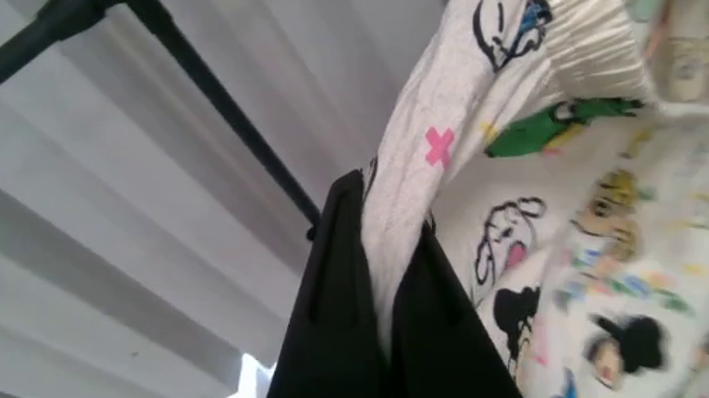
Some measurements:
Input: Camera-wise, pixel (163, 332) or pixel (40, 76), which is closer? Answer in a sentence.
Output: Pretty sure it's pixel (40, 76).
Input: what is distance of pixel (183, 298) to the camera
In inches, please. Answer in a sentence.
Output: It's 43.5 inches away.
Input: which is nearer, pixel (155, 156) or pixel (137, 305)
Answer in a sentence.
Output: Pretty sure it's pixel (155, 156).
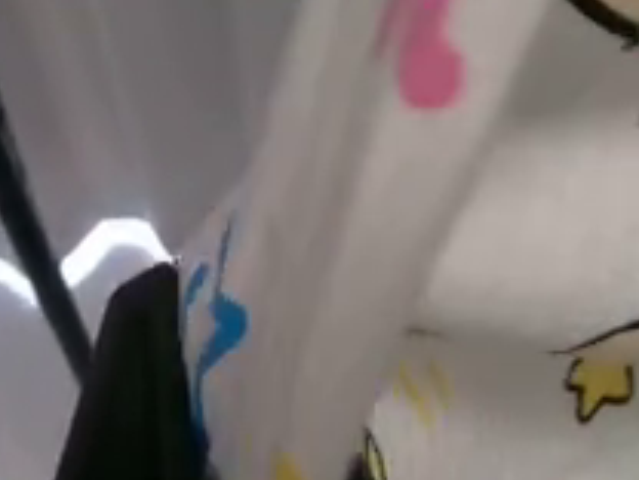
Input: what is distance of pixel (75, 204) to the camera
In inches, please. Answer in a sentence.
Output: It's 47.5 inches away.
